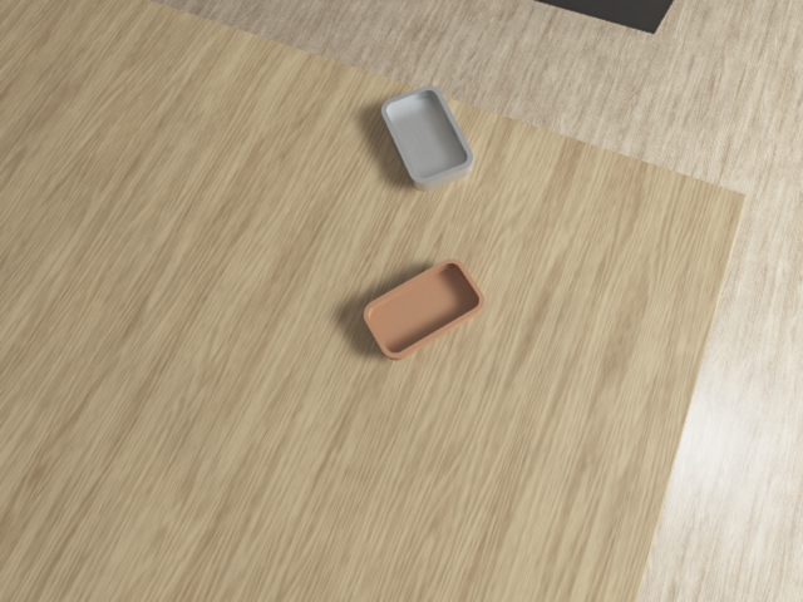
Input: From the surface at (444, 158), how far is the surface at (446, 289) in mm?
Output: 105
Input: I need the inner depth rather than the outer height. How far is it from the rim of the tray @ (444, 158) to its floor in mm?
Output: 8
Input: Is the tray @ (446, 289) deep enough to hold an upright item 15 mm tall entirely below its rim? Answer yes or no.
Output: no
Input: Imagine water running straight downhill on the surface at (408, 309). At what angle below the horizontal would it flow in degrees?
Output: 0
